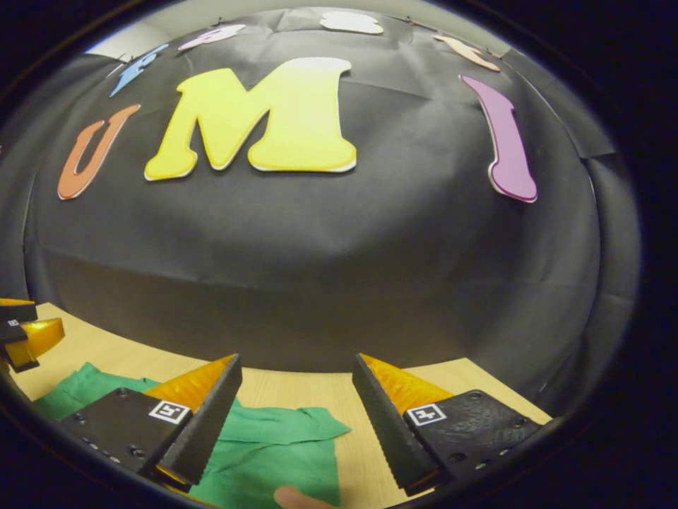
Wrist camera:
Operator: need distance the surface at <258, 330> to the surface at <423, 343>
1: 43.7 centimetres
2: 84.4 centimetres
Robot: 1
Operator: Please determine how far apart the surface at <472, 285> and the surface at <440, 182> are.
1: 55.5 centimetres
2: 32.7 centimetres
Robot: 2
Operator: Which would the camera see as farther away: the surface at <318, 302> or the surface at <423, 343>?
1: the surface at <318, 302>
2: the surface at <423, 343>
Robot: 2
Operator: Find the depth of the surface at <472, 285>.
1: 55.2 centimetres
2: 5.5 centimetres
3: 25.6 centimetres
4: 11.8 centimetres
Robot: 1
Operator: The surface at <174, 138> from the surface at <318, 302>, distance?
1: 98.6 centimetres
2: 58.2 centimetres
Robot: 2
Operator: I need to know if the surface at <258, 330> is closer than 100 centimetres to the camera.
1: Yes
2: No
Robot: 1
Operator: Compute the depth of the surface at <174, 138> in camera coordinates.
1: 76.0 centimetres
2: 37.7 centimetres
Robot: 2
Operator: From the camera's point of view, is the surface at <440, 182> more than 30 centimetres away?
1: Yes
2: No
Robot: 1
